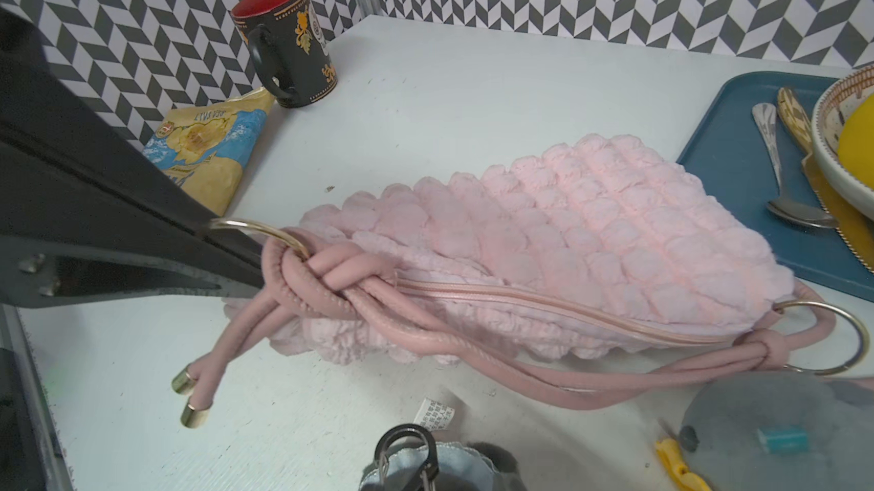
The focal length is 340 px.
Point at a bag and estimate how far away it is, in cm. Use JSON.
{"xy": [586, 254], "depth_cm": 18.4}
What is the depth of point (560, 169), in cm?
23.4
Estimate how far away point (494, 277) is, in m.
0.148
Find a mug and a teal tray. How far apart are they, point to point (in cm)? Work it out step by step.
Mug: pixel (275, 20), depth ≈ 41.7 cm
Teal tray: pixel (725, 155), depth ≈ 29.1 cm
Difference in the image plane ≈ 47.3 cm
Depth difference = 41.7 − 29.1 = 12.6 cm
Total distance = √(difference in the image plane² + depth difference²) = √(47.3² + 12.6²) = 48.9 cm
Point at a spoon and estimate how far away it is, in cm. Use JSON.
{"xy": [790, 210], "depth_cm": 24.1}
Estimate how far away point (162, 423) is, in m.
0.264
